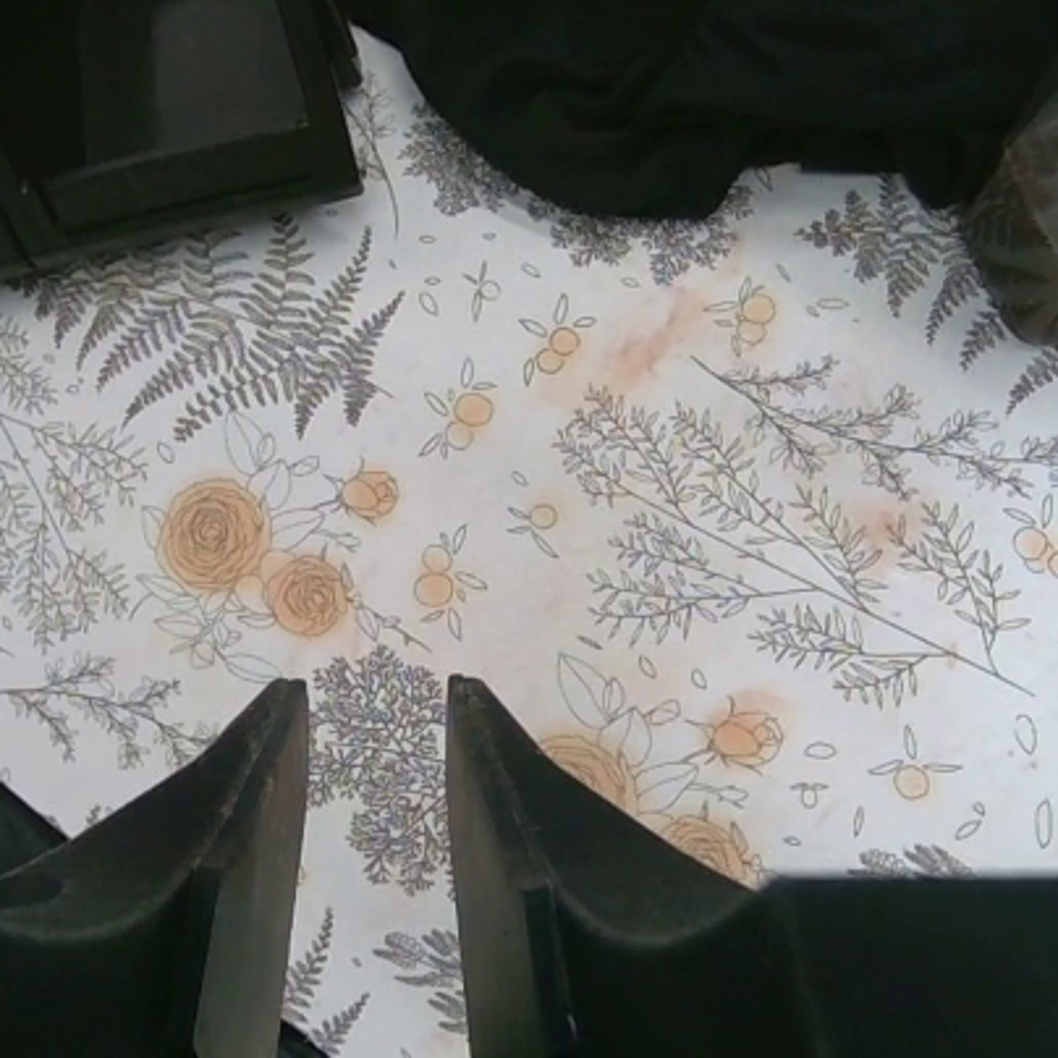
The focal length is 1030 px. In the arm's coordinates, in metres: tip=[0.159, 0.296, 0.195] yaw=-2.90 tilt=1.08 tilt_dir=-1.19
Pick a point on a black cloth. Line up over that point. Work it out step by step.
Black cloth: at (624, 69)
Going straight down, the gripper lands at: (528, 741)
Error right in the picture ≈ 0.038 m
Error up in the picture ≈ 0.206 m
Picture right, in the arm's axes = (cos(yaw), sin(yaw)) = (cos(-2.90), sin(-2.90)) = (-0.971, -0.239)
Picture up, in the arm's axes = (-sin(yaw), cos(yaw)) = (0.239, -0.971)
Move = error right · picture right + error up · picture up = 0.038 · (-0.971, -0.239) + 0.206 · (0.239, -0.971) = (0.012, -0.209) m
Goal = tip + move = (0.159, 0.296) + (0.012, -0.209) = (0.171, 0.087) m
Distance to move = √(0.012² + (-0.209)²) = 0.209 m
Lined up already (within 0.02 m)? 0.209 ≥ 0.02, so no
